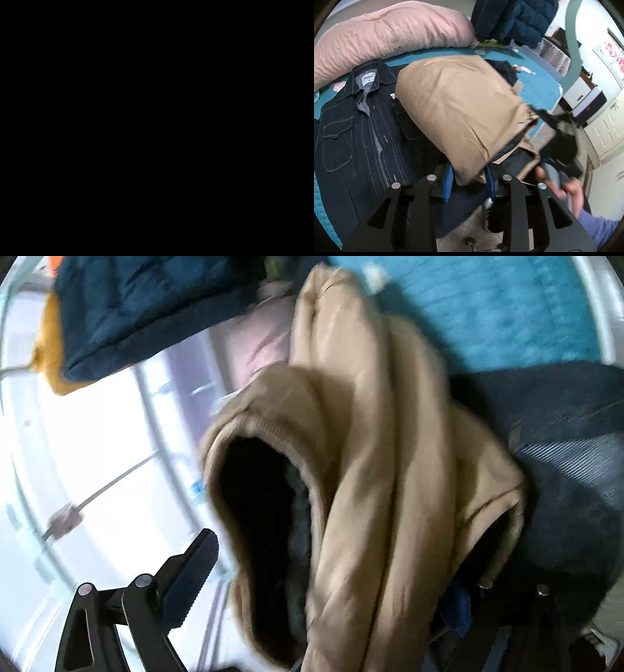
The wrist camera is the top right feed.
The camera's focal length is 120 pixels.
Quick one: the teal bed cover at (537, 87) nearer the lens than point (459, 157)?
no
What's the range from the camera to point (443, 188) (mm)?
73 mm
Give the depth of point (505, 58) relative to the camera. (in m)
0.665 m
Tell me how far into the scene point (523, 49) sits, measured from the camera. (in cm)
88.9 cm
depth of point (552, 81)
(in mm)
711 mm
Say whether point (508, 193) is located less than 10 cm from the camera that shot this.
yes
